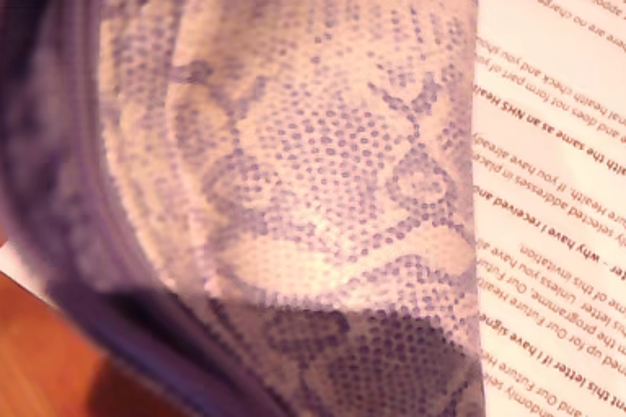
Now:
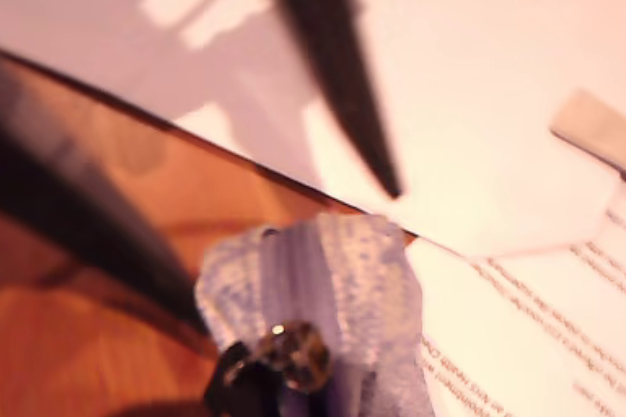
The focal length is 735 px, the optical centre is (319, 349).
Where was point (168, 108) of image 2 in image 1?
out of view
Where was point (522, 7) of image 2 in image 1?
out of view
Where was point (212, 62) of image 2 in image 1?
out of view
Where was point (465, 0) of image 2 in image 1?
out of view
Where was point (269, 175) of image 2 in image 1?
out of view
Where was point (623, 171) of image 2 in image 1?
out of view
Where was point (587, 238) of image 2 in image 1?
out of view
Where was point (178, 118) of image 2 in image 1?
out of view
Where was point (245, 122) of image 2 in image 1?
out of view
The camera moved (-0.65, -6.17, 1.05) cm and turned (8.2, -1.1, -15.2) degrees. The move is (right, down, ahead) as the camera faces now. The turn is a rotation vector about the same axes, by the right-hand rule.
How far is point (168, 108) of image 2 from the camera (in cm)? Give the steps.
Same point in image 1: out of view, so can't triangulate
Depth ≈ 23.9 cm
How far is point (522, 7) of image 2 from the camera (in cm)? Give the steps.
Same point in image 1: out of view, so can't triangulate
Depth ≈ 25.3 cm
